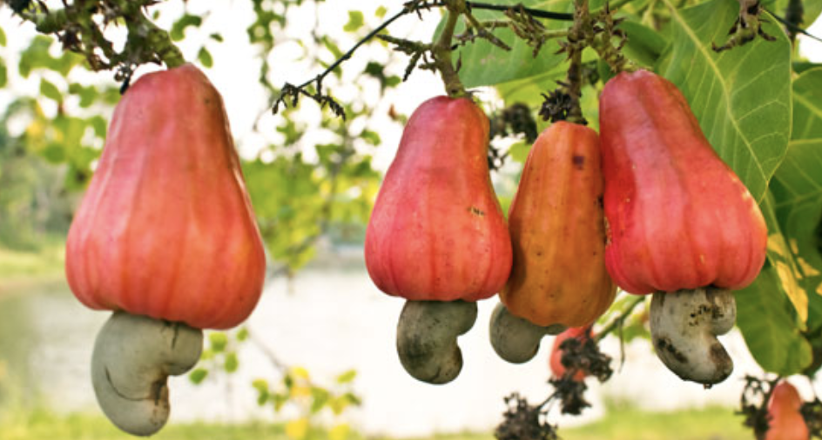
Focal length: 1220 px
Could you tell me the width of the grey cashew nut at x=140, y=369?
2.7 centimeters.

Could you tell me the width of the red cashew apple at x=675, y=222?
4.9 centimeters.

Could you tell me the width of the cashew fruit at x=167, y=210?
5.3 centimeters.

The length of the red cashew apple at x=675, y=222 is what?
10.2 centimeters.

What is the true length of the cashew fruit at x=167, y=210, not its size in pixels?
7.5 centimeters.

